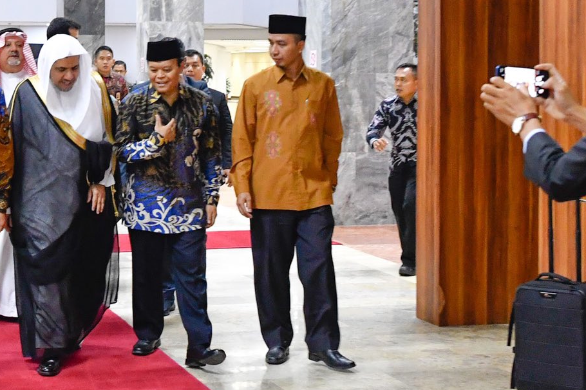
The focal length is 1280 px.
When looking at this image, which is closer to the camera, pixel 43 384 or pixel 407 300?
pixel 43 384

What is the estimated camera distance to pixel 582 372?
17.8ft

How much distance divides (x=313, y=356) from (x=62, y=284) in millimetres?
1277

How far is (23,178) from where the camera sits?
5908mm

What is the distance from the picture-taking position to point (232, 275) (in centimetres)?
935

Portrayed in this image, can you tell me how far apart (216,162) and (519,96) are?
3.60m

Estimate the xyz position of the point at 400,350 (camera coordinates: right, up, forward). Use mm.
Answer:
(555, -803, 6650)

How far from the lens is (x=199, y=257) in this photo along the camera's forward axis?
20.1 ft

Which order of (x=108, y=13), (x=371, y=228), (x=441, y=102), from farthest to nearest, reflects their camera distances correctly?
1. (x=108, y=13)
2. (x=371, y=228)
3. (x=441, y=102)

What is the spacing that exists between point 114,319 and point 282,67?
2232 mm

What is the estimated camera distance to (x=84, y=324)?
20.4 ft

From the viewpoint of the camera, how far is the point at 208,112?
20.4 feet

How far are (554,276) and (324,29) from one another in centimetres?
665

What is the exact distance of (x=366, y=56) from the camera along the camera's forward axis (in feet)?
39.4

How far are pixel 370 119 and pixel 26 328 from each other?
6421 mm

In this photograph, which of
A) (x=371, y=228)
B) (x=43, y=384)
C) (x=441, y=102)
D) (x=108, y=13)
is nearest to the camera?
(x=43, y=384)

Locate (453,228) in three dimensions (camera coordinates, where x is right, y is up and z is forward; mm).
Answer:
(909, -188, 7273)

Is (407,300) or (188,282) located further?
(407,300)

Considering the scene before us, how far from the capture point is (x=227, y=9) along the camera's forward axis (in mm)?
31264

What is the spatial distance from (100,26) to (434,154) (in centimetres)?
1498

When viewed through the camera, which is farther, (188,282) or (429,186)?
(429,186)

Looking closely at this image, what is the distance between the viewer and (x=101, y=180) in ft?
19.9

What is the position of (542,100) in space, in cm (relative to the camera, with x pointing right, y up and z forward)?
(58, 22, 297)
